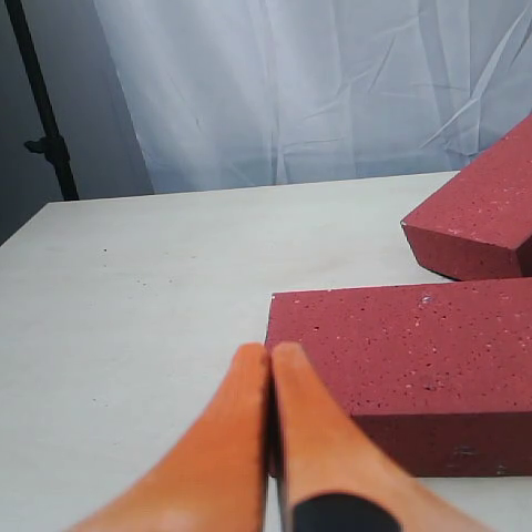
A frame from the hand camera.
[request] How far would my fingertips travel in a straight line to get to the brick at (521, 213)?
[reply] 35 cm
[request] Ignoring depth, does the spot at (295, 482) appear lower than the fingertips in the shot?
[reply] yes
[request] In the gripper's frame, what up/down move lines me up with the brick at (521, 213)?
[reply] down by 5 cm
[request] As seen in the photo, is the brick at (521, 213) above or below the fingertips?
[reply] above
